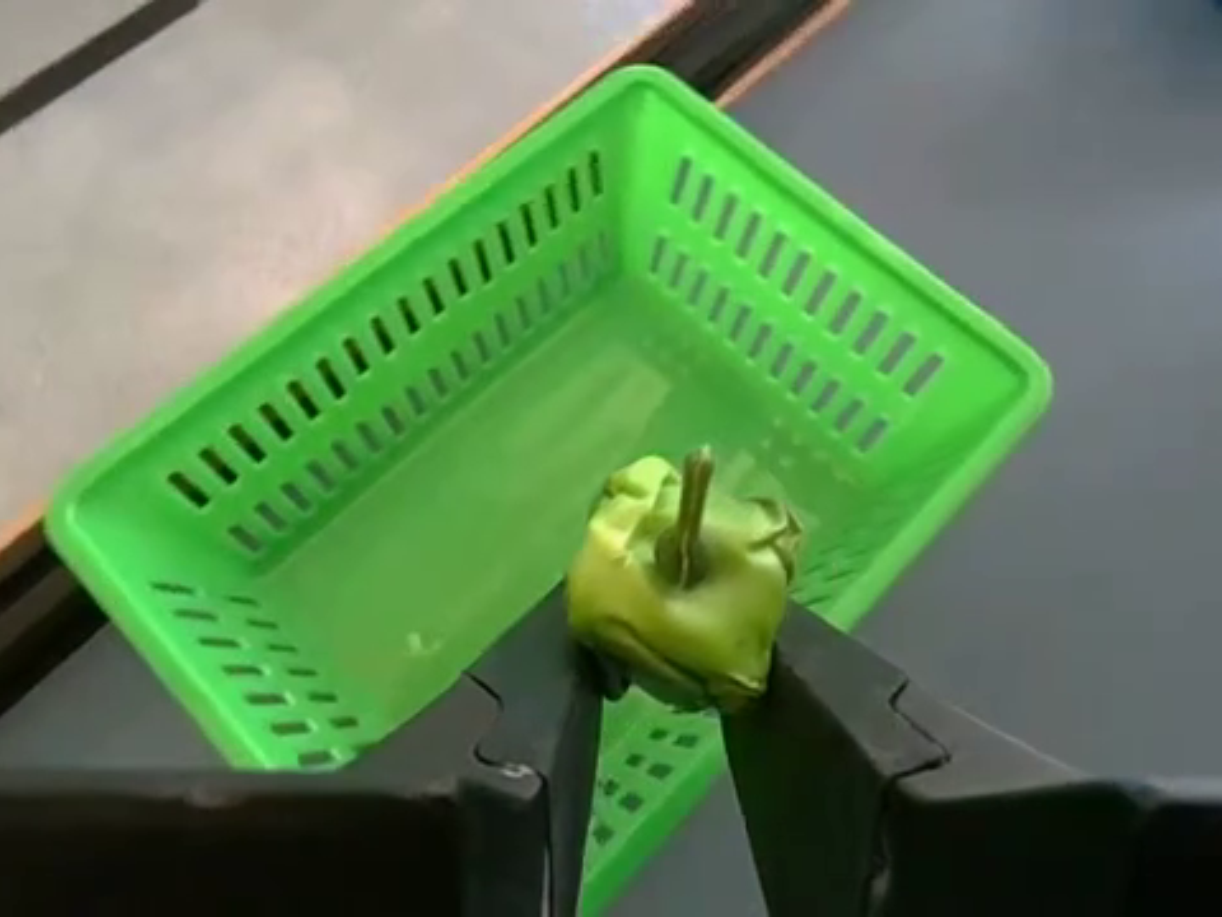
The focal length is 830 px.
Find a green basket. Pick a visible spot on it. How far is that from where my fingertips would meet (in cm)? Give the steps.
Where the fingertips would meet: pixel (667, 611), depth ≈ 11.0 cm
Green basket: pixel (533, 459), depth ≈ 20.2 cm
Ahead = object depth - fingertip depth = 20.2 - 11.0 = 9.2 cm
Right of the fingertips ≈ -2.4 cm
Down from the fingertips ≈ -2.1 cm
Straight-line distance = sqrt(ahead^2 + right^2 + down^2) = sqrt(9.2^2 + (-2.4)^2 + (-2.1)^2) = 9.7 cm
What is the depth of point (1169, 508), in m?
0.202
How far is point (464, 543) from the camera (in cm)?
19.4
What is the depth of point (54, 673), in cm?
18.5
